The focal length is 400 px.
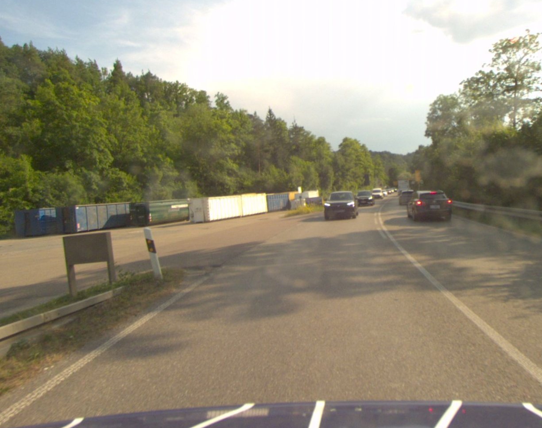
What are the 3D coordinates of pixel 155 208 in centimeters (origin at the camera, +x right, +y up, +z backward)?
(-1170, 67, -4415)

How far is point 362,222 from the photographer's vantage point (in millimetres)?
20548

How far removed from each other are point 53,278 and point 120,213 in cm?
3181

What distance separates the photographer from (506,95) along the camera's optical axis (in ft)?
115

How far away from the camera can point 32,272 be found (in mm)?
16094

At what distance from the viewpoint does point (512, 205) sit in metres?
16.8

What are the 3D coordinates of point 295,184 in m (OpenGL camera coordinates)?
(4.43, 4.97, -66.67)

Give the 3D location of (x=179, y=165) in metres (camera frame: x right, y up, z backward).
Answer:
(-16.26, 8.92, -76.54)

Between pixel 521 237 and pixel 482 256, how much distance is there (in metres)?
3.98

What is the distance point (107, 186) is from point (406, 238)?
53.0 meters

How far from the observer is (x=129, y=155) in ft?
211

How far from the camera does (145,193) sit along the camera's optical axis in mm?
66595

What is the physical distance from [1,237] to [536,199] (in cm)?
4578

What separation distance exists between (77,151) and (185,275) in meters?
48.8

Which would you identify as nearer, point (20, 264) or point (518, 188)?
point (518, 188)

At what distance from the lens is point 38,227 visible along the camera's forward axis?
40.5 metres

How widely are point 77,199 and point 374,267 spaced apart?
150ft

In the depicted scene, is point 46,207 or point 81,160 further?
point 81,160

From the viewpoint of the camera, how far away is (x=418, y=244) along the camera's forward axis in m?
11.8

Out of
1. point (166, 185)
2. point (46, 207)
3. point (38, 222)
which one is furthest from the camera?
point (166, 185)

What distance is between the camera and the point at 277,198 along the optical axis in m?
56.7

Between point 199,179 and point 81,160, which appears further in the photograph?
point 199,179

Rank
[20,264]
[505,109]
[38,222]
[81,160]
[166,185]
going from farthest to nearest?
[166,185] > [81,160] > [38,222] > [505,109] > [20,264]
